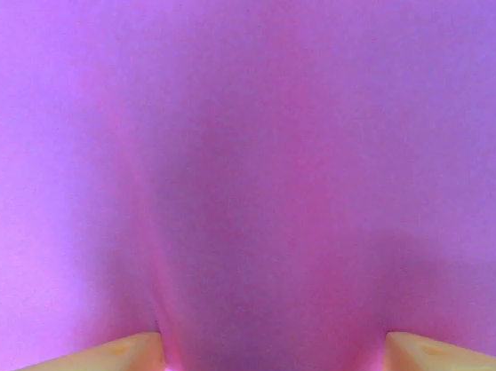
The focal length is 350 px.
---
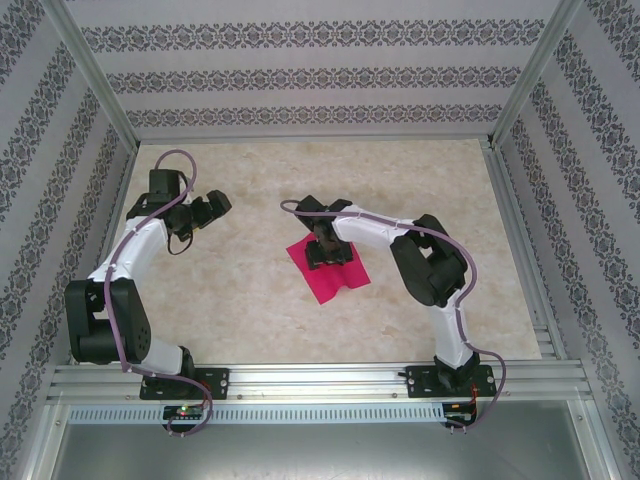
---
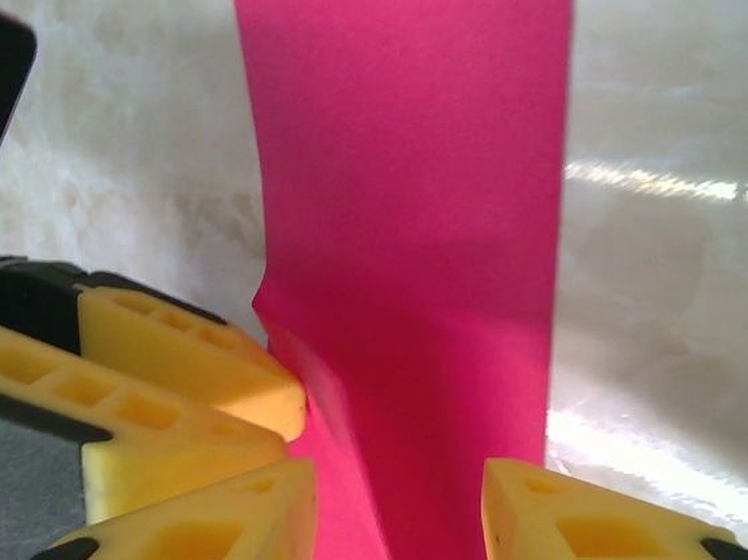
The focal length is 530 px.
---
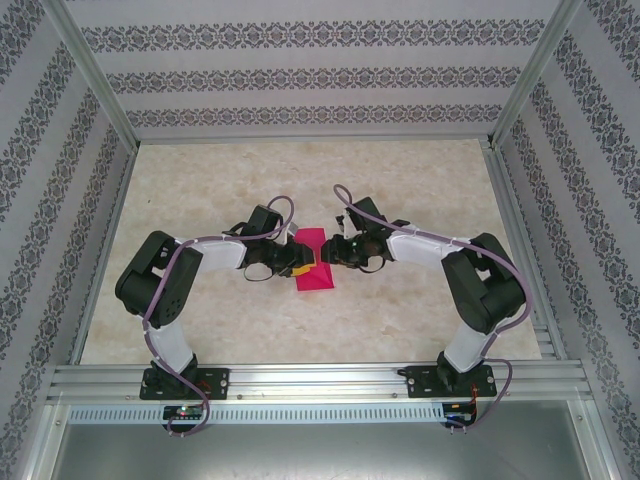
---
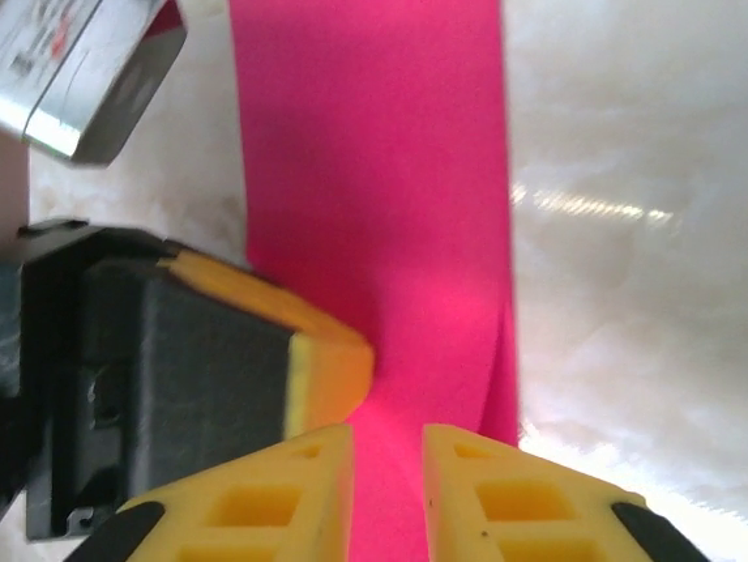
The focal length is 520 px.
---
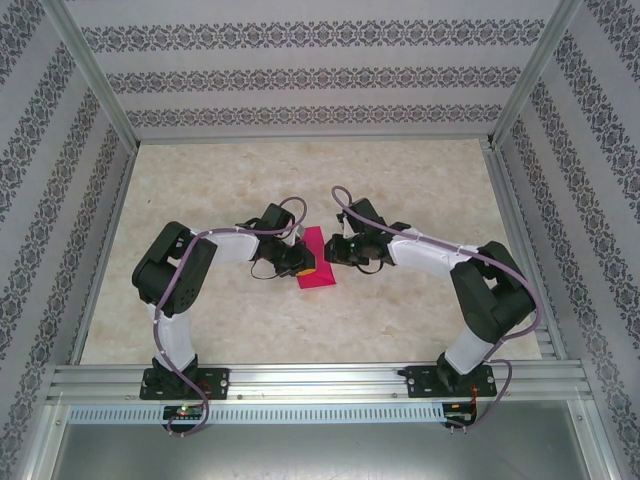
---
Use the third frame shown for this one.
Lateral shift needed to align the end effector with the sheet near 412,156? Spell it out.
Right: three millimetres.

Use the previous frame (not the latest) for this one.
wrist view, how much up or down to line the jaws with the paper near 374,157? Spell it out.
Up: thirty-three millimetres.

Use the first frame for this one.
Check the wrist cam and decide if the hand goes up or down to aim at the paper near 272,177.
Up.

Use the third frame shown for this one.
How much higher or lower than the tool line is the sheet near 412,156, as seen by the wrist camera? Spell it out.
Up: forty-four millimetres.

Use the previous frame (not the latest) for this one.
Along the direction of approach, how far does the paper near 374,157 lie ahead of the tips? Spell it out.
Seventy-seven millimetres.

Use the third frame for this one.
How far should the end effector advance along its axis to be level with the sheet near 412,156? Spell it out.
Fifty-eight millimetres.

